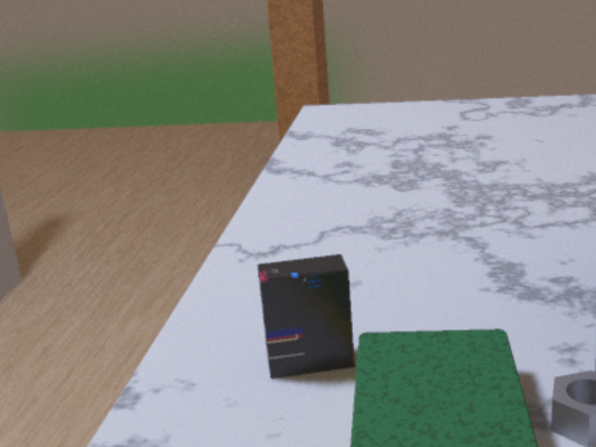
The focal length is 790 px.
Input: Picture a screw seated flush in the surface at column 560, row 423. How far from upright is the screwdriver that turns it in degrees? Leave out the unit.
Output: 90
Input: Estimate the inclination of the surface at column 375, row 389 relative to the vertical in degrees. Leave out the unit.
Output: 90
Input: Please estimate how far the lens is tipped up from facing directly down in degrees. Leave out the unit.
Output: 70
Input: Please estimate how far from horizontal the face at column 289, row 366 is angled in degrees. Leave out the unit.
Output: 90
